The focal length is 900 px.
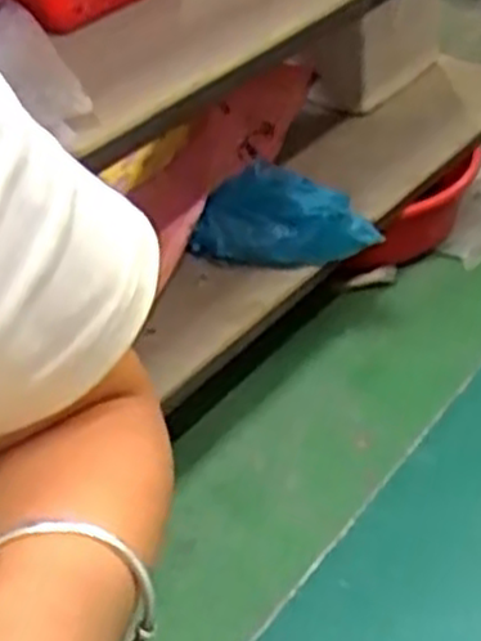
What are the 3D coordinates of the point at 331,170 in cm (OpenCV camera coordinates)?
(16.8, -27.6, 167.0)

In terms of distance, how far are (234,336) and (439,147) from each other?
61.2cm

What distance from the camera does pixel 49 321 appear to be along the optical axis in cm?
29.1

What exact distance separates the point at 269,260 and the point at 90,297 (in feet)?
3.63

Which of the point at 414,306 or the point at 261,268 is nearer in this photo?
the point at 261,268

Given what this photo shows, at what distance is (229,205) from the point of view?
54.09 inches

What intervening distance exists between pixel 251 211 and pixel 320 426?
391 mm

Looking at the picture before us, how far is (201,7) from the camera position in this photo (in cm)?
127.5

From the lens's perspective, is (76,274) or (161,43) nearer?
(76,274)

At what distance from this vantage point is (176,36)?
1.28 meters

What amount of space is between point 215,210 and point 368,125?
467 millimetres

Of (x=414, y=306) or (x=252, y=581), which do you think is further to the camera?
(x=414, y=306)

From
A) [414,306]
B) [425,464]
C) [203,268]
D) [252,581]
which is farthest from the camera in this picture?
[414,306]

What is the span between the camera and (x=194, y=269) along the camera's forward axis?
1.43 meters

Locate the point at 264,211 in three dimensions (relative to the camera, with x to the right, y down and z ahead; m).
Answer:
(0.036, -0.164, 1.369)

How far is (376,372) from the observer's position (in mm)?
1584

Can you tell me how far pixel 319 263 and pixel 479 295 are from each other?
43.4 centimetres

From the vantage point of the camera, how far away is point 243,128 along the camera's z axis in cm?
153.2

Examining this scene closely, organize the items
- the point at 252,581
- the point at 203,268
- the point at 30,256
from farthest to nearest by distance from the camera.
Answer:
the point at 203,268 > the point at 252,581 > the point at 30,256

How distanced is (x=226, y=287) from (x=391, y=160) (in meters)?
0.48

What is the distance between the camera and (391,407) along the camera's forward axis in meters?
1.54

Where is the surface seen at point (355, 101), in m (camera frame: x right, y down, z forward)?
(0.219, -0.416, 1.718)

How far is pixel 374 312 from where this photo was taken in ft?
5.43
